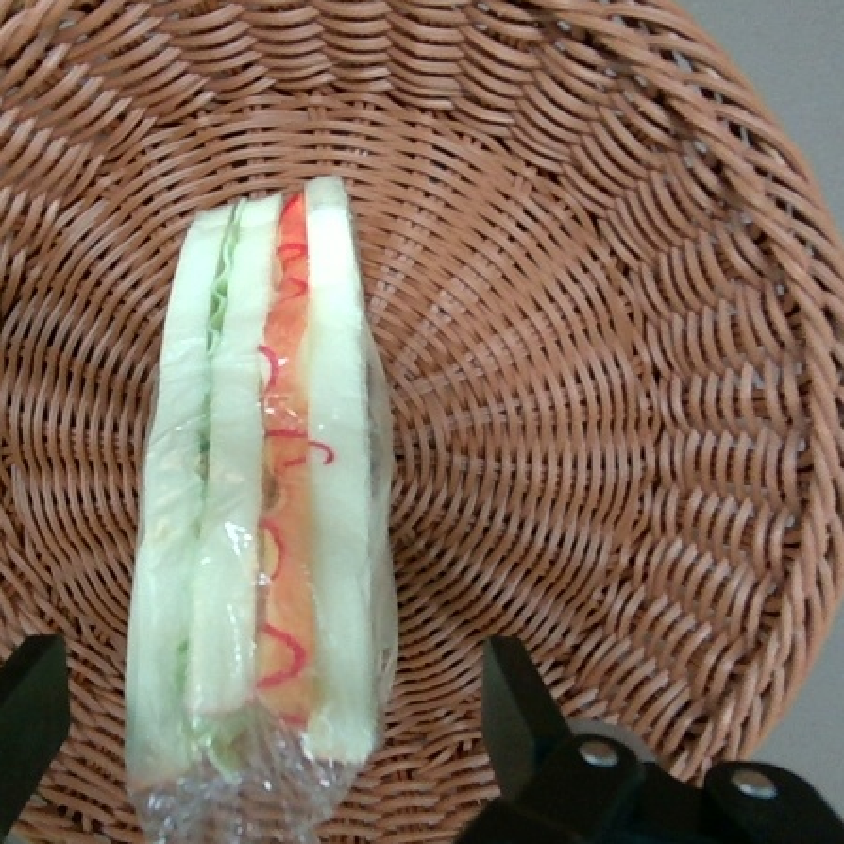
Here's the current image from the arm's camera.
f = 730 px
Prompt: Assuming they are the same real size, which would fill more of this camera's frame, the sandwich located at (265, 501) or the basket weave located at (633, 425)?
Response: The sandwich

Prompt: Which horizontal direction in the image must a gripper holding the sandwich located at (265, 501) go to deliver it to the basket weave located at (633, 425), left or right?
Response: Right

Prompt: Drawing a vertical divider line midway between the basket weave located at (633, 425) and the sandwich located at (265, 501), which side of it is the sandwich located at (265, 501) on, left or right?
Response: Left

